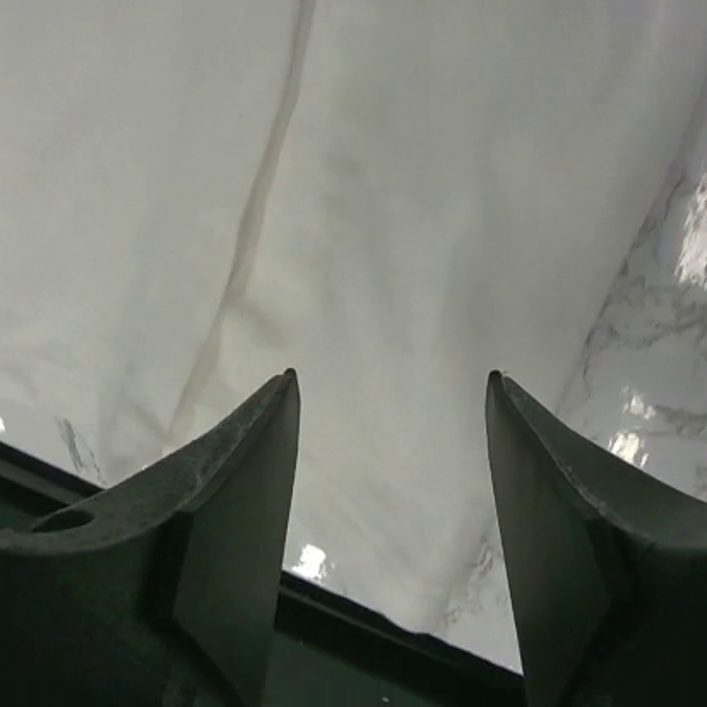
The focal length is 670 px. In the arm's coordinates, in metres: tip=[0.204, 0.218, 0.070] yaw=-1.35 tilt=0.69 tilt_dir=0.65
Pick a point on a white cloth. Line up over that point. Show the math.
White cloth: pixel (483, 112)
Where the gripper would land: (456, 320)
Gap right in the picture: about 0.008 m
Gap up in the picture: about 0.061 m
Picture right, in the arm's axes = (cos(yaw), sin(yaw)) = (cos(-1.35), sin(-1.35)) = (0.219, -0.976)
Picture up, in the arm's axes = (-sin(yaw), cos(yaw)) = (0.976, 0.219)
Move = gap right * picture right + gap up * picture up = 0.008 * (0.219, -0.976) + 0.061 * (0.976, 0.219) = (0.061, 0.006) m
Goal = tip + move = (0.204, 0.218) + (0.061, 0.006) = (0.265, 0.224) m
Length of the move = sqrt(0.061^2 + 0.006^2) = 0.061 m
Lined up before the move (within 0.02 m)? 0.061 >= 0.02, so no
